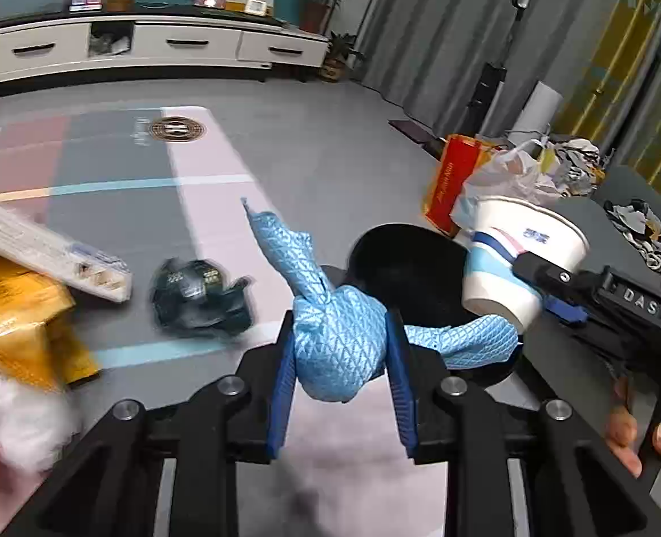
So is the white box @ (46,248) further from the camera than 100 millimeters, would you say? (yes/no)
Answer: yes
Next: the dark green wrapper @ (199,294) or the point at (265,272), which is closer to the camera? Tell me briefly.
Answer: The dark green wrapper @ (199,294), it seems.
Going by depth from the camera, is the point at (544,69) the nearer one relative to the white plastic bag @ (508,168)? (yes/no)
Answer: no
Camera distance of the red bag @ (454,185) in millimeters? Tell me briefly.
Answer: Somewhere near 1174 millimeters.
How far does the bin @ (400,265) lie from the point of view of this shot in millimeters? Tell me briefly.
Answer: About 460 millimeters.
